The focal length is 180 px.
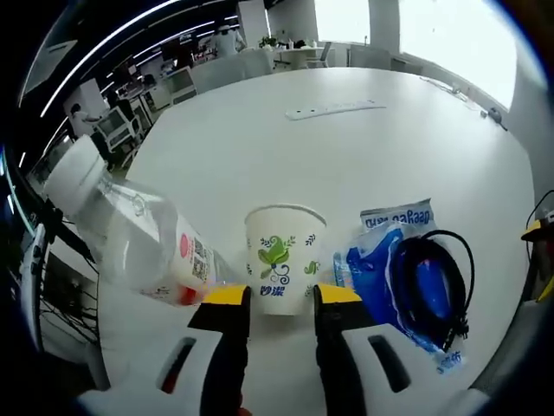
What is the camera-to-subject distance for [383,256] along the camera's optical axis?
0.137 m

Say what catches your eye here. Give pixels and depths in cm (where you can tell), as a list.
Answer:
- white paper cup (286, 256): 10.8 cm
- white power strip (333, 109): 38.4 cm
- black cable coil (433, 290)
- blue packet (387, 259): 13.3 cm
- white table (346, 165): 25.7 cm
- clear plastic bottle (130, 230)

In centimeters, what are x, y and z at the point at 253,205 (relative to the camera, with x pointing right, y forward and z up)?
(-3.7, 22.9, 0.1)

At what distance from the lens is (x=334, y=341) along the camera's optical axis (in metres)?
0.062

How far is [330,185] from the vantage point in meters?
0.235

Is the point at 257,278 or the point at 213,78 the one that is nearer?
the point at 257,278

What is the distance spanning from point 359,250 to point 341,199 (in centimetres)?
8.6

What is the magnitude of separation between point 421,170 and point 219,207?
0.324 m

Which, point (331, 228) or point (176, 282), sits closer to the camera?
point (176, 282)

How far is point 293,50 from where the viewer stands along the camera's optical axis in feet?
7.413

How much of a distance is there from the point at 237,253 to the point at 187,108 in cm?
67.6

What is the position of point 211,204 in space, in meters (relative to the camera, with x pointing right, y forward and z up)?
(-0.098, 0.240, 0.002)

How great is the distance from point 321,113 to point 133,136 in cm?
252.6

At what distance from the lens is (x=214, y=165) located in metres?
0.295

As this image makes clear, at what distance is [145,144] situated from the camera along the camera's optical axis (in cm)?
44.7

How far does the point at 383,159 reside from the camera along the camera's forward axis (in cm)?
25.7

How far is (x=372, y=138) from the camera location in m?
0.298

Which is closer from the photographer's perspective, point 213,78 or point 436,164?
point 436,164
